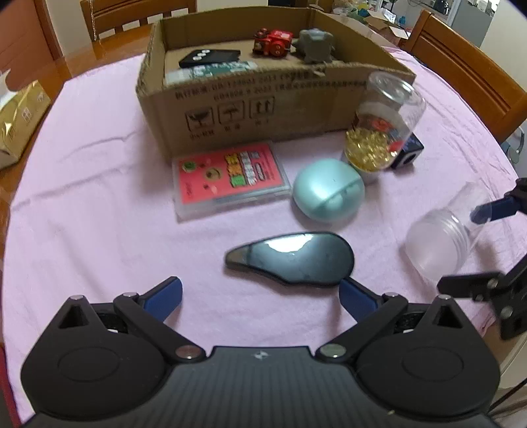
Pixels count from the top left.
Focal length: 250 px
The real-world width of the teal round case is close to 5 centimeters.
